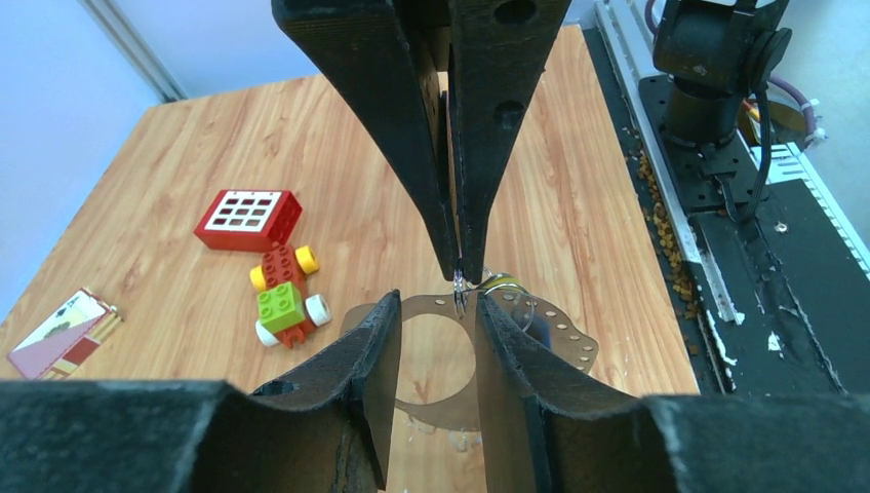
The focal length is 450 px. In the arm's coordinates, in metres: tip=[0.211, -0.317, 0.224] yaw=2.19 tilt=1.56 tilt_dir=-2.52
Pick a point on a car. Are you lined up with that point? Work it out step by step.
Car: at (285, 298)
Spot straight below the gripper: (438, 302)
Offset right in the picture: about -0.176 m
Offset up in the picture: about 0.123 m
Picture right, in the arm's axes = (cos(yaw), sin(yaw)) = (cos(2.19), sin(2.19)) = (-0.580, 0.814)
Picture up, in the arm's axes = (-sin(yaw), cos(yaw)) = (-0.814, -0.580)
Move = offset right * picture right + offset up * picture up = -0.176 * (-0.580, 0.814) + 0.123 * (-0.814, -0.580) = (0.002, -0.215) m
Target = tip + move = (0.211, -0.317) + (0.002, -0.215) = (0.213, -0.532) m
Length of the move = sqrt(0.002^2 + (-0.215)^2) = 0.215 m
Lined up (within 0.02 m)? 0.215 >= 0.02, so no
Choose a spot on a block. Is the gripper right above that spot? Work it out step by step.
Block: at (250, 218)
Spot straight below the gripper: (438, 302)
Offset right in the picture: about -0.249 m
Offset up in the picture: about 0.238 m
Picture right, in the arm's axes = (cos(yaw), sin(yaw)) = (cos(2.19), sin(2.19)) = (-0.580, 0.814)
Picture up, in the arm's axes = (-sin(yaw), cos(yaw)) = (-0.814, -0.580)
Move = offset right * picture right + offset up * picture up = -0.249 * (-0.580, 0.814) + 0.238 * (-0.814, -0.580) = (-0.049, -0.341) m
Target = tip + move = (0.211, -0.317) + (-0.049, -0.341) = (0.162, -0.658) m
Length of the move = sqrt((-0.049)^2 + (-0.341)^2) = 0.345 m
Lined up (within 0.02 m)? 0.345 >= 0.02, so no
